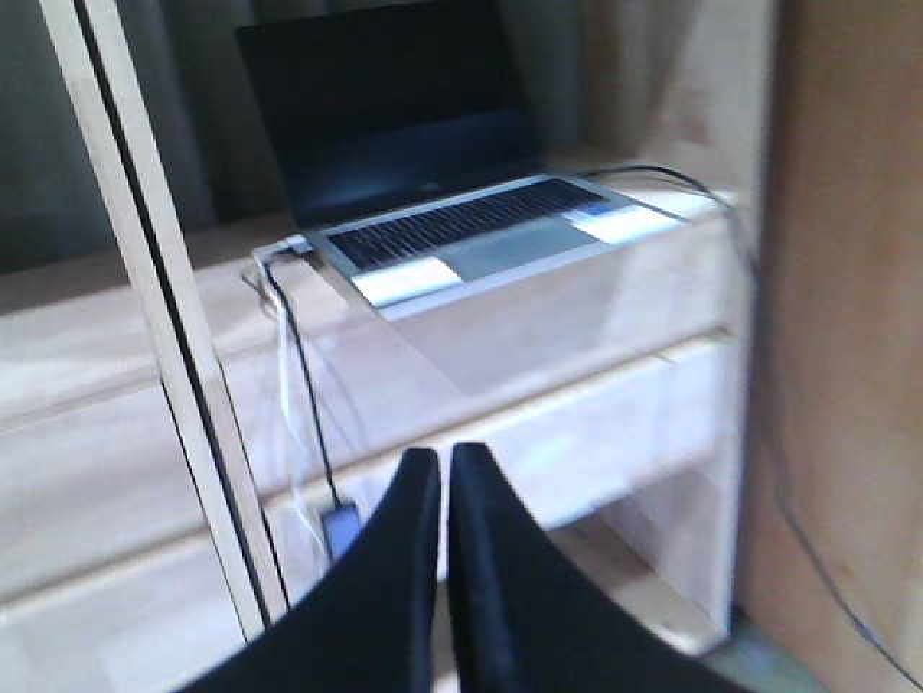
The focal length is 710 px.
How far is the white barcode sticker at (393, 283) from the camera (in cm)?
61.2
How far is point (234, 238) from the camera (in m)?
0.775
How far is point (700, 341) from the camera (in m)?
0.818
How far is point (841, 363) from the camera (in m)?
0.884
